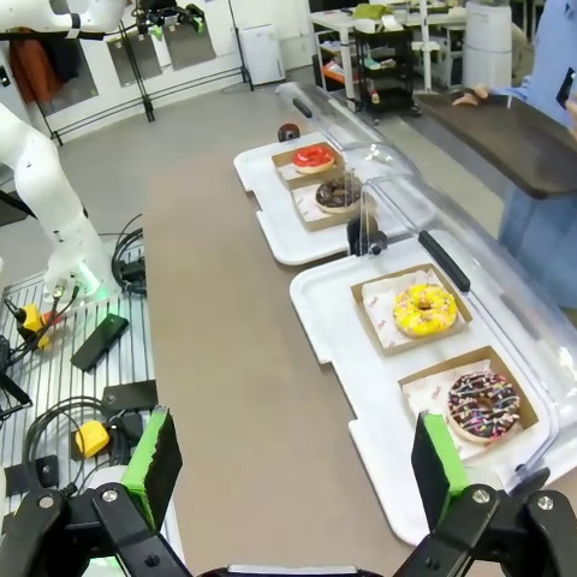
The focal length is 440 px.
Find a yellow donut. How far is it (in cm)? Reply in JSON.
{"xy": [424, 309], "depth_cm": 61.6}
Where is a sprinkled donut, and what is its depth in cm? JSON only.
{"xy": [483, 403], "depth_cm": 47.3}
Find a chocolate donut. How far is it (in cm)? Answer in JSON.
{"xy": [337, 197], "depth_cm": 83.2}
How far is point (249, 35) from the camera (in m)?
3.530
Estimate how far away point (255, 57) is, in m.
3.689
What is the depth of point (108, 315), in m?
0.956
